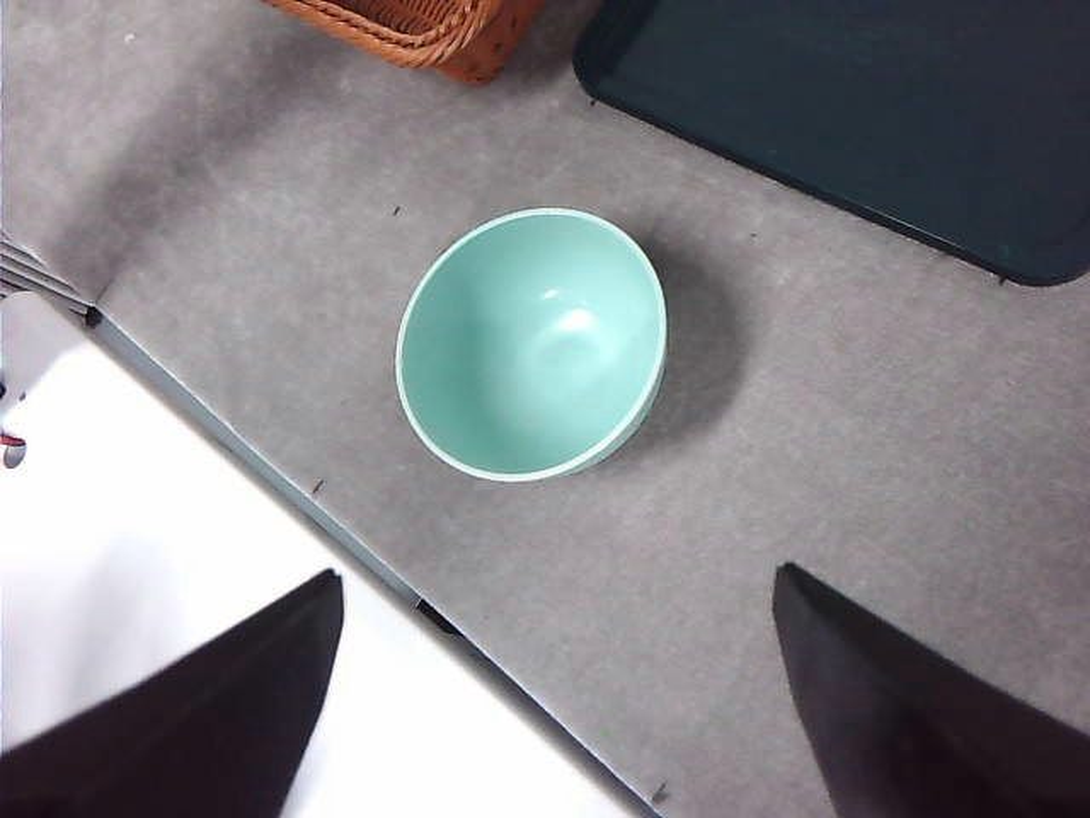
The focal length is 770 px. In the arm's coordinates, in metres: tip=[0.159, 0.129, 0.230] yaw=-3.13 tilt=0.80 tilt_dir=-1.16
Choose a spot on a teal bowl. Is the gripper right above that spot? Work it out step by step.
Teal bowl: pixel (532, 346)
Spot straight below the gripper: (751, 652)
Error right in the image ≈ -0.090 m
Error up in the image ≈ 0.140 m
Image right, in the arm's axes = (cos(yaw), sin(yaw)) = (cos(-3.13), sin(-3.13)) = (-1.000, -0.012)
Image up, in the arm's axes = (-sin(yaw), cos(yaw)) = (0.012, -1.000)
Move = error right · image right + error up · image up = -0.090 · (-1.000, -0.012) + 0.140 · (0.012, -1.000) = (0.092, -0.139) m
Target = tip + move = (0.159, 0.129) + (0.092, -0.139) = (0.251, -0.010) m
Length of the move = √(0.092² + (-0.139)²) = 0.167 m
Lined up (within 0.02 m)? 0.167 ≥ 0.02, so no
